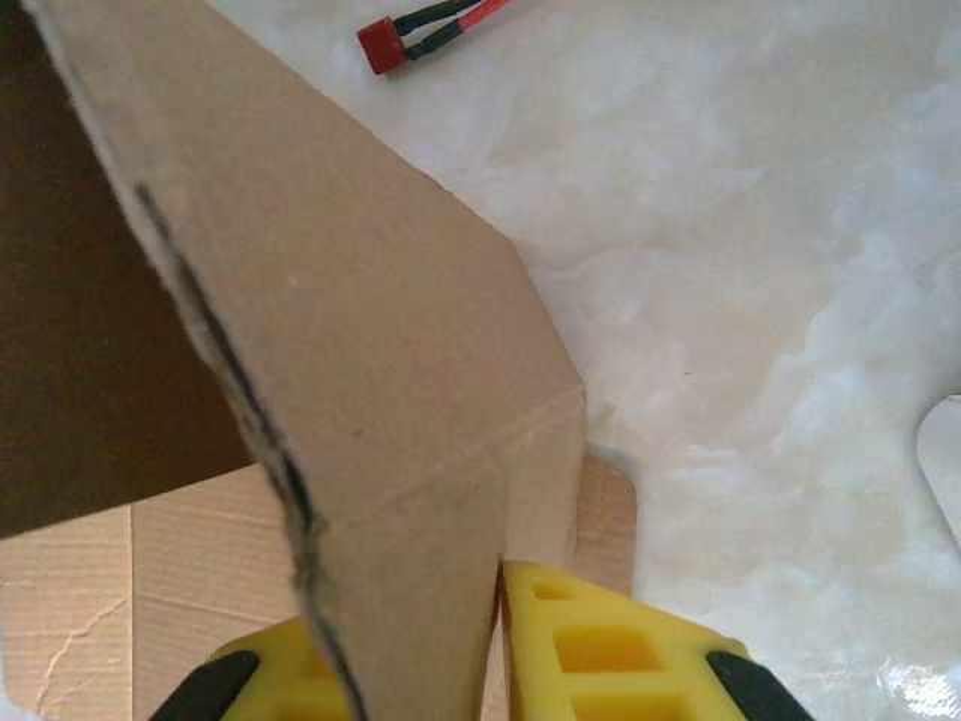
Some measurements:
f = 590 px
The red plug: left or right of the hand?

Left.

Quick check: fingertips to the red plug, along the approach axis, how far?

5.3 inches.

